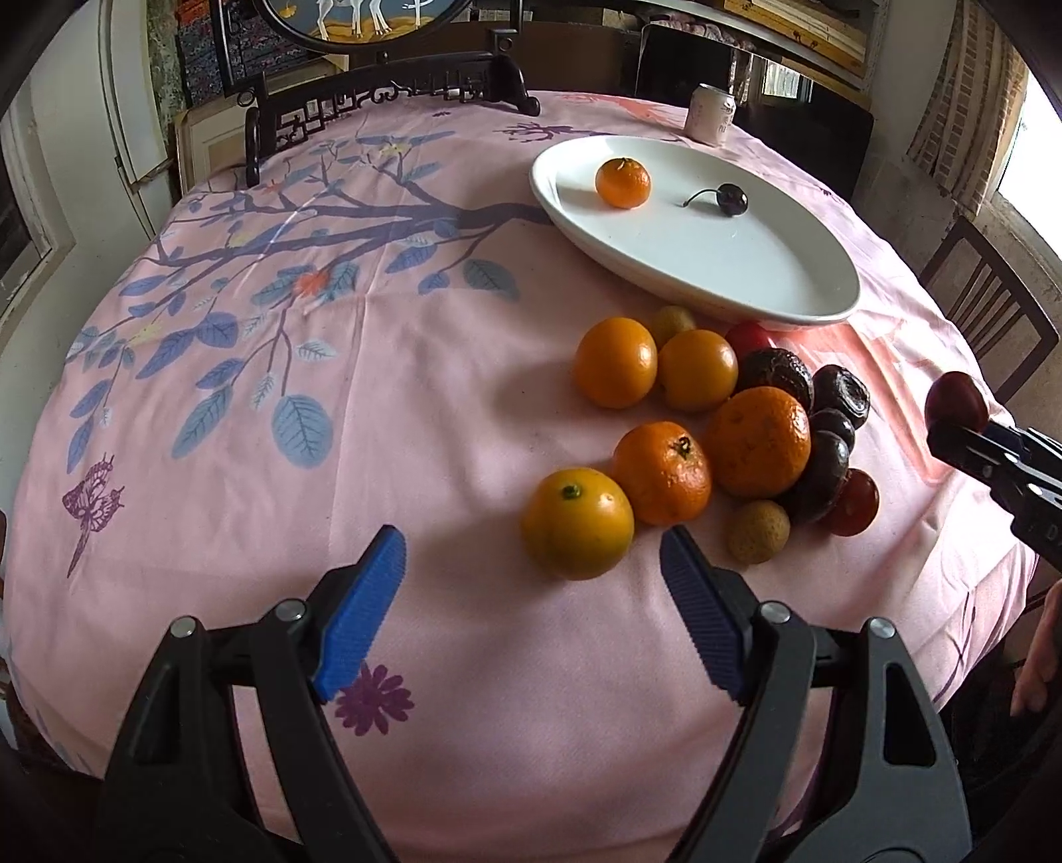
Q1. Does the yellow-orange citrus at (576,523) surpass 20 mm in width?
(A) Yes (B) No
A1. A

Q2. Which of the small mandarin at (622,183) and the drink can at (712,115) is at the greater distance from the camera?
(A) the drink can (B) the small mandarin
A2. A

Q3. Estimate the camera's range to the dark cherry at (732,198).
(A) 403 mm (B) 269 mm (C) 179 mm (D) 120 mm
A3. B

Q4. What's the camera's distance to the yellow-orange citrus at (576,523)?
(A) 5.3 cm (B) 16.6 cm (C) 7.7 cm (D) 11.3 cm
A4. D

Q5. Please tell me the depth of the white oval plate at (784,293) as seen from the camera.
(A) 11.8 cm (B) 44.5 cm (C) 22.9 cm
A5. C

